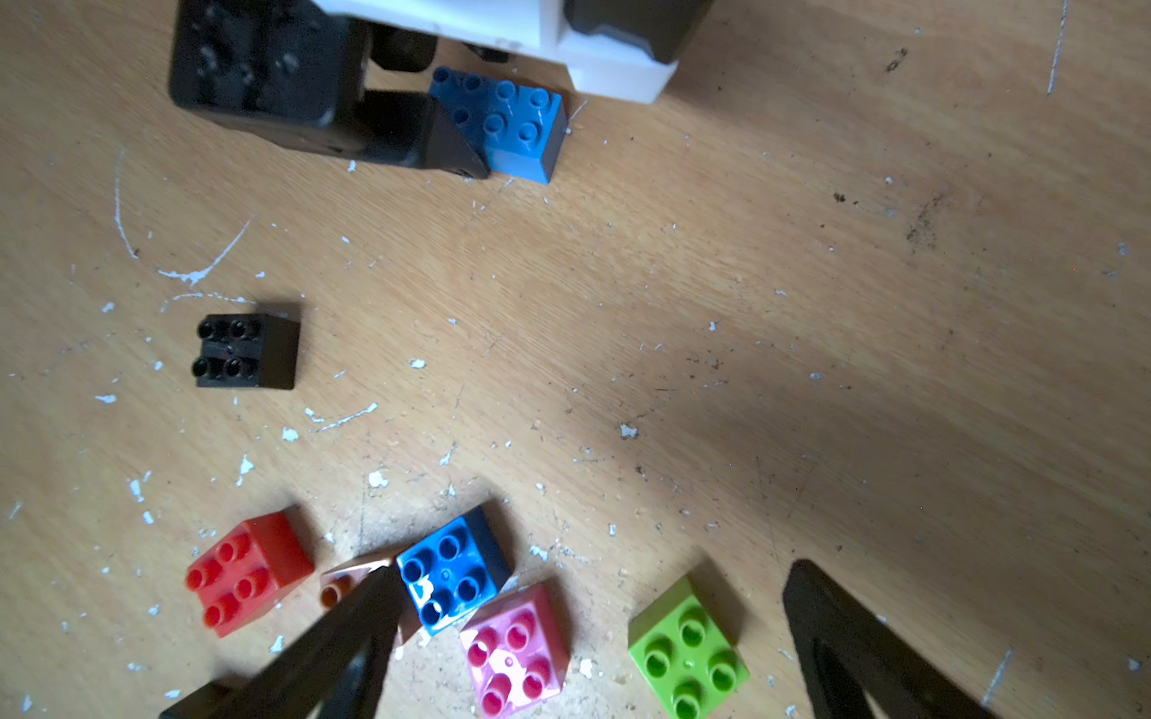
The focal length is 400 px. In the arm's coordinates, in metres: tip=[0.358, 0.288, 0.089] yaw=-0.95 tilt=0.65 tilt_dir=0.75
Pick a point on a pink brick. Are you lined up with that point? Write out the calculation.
Pink brick: at (517, 655)
Going straight down, the gripper lands at: (601, 519)
Error right in the image: about -0.030 m
Error up in the image: about -0.042 m
Image right, in the arm's axes = (cos(yaw), sin(yaw)) = (cos(-0.95), sin(-0.95)) = (0.582, -0.813)
Image up, in the arm's axes = (-sin(yaw), cos(yaw)) = (0.813, 0.582)
Move = error right * image right + error up * image up = -0.030 * (0.582, -0.813) + (-0.042) * (0.813, 0.582) = (-0.052, 0.000) m
New position = tip + move = (0.358, 0.288) + (-0.052, 0.000) = (0.306, 0.288) m
Distance to move = sqrt((-0.052)^2 + 0.000^2) = 0.052 m
Lined up (within 0.02 m)? 0.052 >= 0.02, so no
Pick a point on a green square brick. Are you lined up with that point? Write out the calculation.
Green square brick: at (685, 657)
Going straight down, the gripper lands at: (601, 519)
Error right in the image: about 0.032 m
Error up in the image: about -0.040 m
Image right, in the arm's axes = (cos(yaw), sin(yaw)) = (cos(-0.95), sin(-0.95)) = (0.582, -0.813)
Image up, in the arm's axes = (-sin(yaw), cos(yaw)) = (0.813, 0.582)
Move = error right * image right + error up * image up = 0.032 * (0.582, -0.813) + (-0.040) * (0.813, 0.582) = (-0.014, -0.049) m
New position = tip + move = (0.358, 0.288) + (-0.014, -0.049) = (0.344, 0.239) m
Distance to move = sqrt((-0.014)^2 + (-0.049)^2) = 0.051 m
Lined up (within 0.02 m)? 0.051 >= 0.02, so no
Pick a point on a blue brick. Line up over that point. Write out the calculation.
Blue brick: at (509, 118)
Going straight down, the gripper lands at: (601, 519)
Error right in the image: about -0.041 m
Error up in the image: about 0.165 m
Image right, in the arm's axes = (cos(yaw), sin(yaw)) = (cos(-0.95), sin(-0.95)) = (0.582, -0.813)
Image up, in the arm's axes = (-sin(yaw), cos(yaw)) = (0.813, 0.582)
Move = error right * image right + error up * image up = -0.041 * (0.582, -0.813) + 0.165 * (0.813, 0.582) = (0.110, 0.129) m
New position = tip + move = (0.358, 0.288) + (0.110, 0.129) = (0.468, 0.417) m
Distance to move = sqrt(0.110^2 + 0.129^2) = 0.170 m
Lined up already (within 0.02 m)? 0.170 >= 0.02, so no
